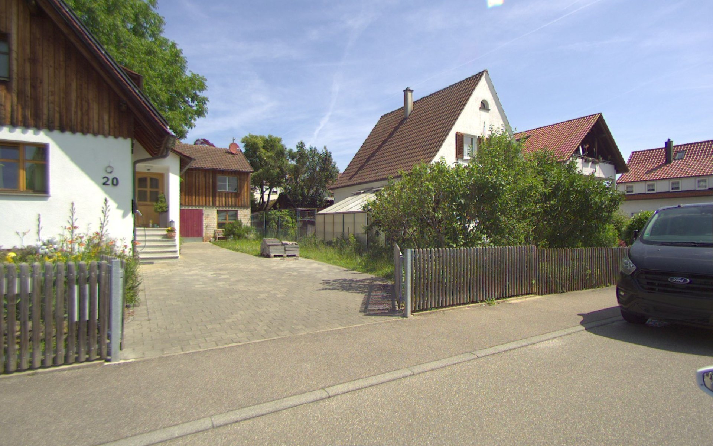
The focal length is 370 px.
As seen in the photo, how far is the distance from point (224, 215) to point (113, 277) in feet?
77.0

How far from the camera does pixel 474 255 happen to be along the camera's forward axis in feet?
23.2

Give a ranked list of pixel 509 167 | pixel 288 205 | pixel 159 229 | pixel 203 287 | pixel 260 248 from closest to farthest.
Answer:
pixel 203 287
pixel 509 167
pixel 159 229
pixel 260 248
pixel 288 205

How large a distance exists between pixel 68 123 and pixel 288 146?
22958mm

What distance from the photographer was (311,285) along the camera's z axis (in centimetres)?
824

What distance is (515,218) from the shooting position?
9968mm

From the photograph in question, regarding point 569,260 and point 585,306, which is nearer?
point 585,306

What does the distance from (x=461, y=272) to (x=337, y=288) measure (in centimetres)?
276

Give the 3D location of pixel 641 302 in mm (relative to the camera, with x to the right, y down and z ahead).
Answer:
(4109, 1072, 5331)

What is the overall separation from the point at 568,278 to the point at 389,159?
12.7 meters

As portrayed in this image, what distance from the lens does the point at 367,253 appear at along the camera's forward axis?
1295 cm

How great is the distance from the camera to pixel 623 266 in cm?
579

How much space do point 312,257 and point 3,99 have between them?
31.4ft

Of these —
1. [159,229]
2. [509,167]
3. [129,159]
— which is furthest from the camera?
[159,229]

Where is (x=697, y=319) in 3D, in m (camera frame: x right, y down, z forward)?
(4.36, 1.16, 4.72)

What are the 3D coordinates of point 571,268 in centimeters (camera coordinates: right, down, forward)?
(521, 101, 897)

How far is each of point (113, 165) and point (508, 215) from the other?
10640 millimetres

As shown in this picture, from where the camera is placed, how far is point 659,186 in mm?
33639

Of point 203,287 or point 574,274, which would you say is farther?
point 574,274

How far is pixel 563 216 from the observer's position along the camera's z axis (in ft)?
33.6

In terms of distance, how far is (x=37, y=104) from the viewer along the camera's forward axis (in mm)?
9501

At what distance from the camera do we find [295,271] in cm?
1037

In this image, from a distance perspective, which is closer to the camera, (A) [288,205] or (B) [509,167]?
(B) [509,167]
